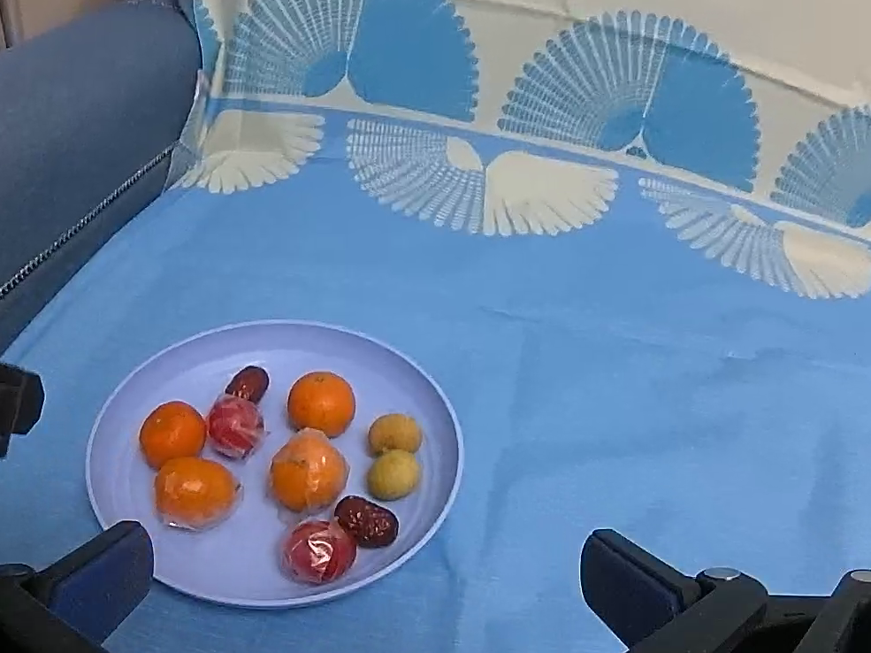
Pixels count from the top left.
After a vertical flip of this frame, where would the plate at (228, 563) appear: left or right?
left
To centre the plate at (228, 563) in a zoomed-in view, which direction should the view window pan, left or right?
left
